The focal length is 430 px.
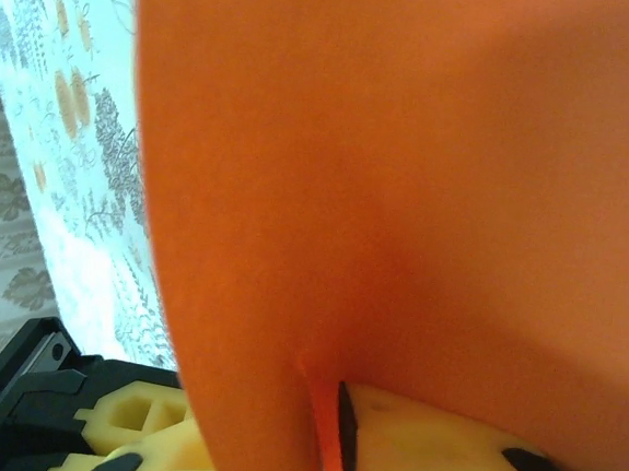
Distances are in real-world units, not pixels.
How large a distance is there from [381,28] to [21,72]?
15.55 inches

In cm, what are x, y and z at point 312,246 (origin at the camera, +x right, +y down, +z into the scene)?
(0.0, 0.2, 7.8)

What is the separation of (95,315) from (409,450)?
35.0 cm

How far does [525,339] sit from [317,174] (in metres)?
0.04

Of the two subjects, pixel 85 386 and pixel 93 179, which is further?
pixel 93 179

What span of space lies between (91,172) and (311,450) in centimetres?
21.9

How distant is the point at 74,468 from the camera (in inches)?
4.24

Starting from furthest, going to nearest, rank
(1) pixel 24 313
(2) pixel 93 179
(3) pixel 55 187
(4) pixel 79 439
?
(1) pixel 24 313
(3) pixel 55 187
(2) pixel 93 179
(4) pixel 79 439

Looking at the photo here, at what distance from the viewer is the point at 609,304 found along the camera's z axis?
0.176 feet

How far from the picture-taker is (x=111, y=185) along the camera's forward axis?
0.22 metres

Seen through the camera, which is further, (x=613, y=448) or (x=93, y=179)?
(x=93, y=179)

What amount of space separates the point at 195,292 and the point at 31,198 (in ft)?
1.86

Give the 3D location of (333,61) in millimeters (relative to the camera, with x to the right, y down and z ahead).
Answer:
(3, -28, 69)

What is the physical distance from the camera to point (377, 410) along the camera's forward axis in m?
0.07

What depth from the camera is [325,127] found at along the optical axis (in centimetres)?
7.2

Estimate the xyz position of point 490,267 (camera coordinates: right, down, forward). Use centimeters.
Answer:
(2.7, 0.5, 6.4)

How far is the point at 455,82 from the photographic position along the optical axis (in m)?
0.06

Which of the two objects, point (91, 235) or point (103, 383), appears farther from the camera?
point (91, 235)

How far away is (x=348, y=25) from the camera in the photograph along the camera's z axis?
0.07 m

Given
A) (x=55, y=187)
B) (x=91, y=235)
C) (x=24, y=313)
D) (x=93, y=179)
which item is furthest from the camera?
(x=24, y=313)

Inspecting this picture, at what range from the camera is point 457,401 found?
0.07 meters

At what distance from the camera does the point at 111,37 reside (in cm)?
16.6
